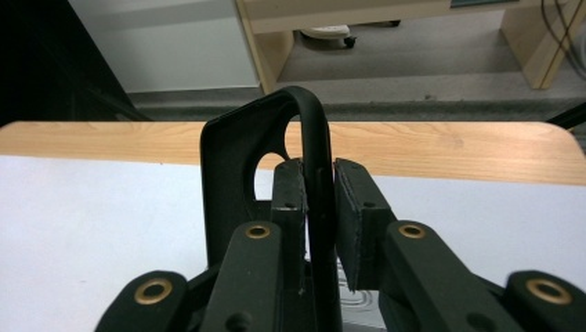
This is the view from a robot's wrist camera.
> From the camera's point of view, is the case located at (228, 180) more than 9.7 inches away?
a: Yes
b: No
b
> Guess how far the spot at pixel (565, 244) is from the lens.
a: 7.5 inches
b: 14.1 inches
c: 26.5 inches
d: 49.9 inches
a
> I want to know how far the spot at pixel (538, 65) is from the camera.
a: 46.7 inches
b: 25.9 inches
a
